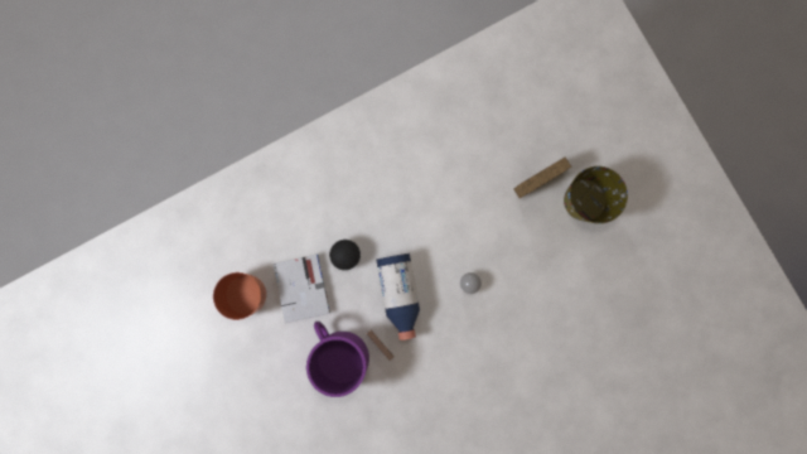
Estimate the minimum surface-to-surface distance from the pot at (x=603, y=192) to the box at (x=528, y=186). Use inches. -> 0.7 inches.
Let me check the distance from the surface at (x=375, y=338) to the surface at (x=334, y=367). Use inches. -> 3.6 inches.
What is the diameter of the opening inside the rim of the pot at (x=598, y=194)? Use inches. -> 3.9 inches.
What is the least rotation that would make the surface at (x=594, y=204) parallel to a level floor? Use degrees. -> 0 degrees.
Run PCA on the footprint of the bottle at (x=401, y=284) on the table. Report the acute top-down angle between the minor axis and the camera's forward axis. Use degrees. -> 80 degrees.
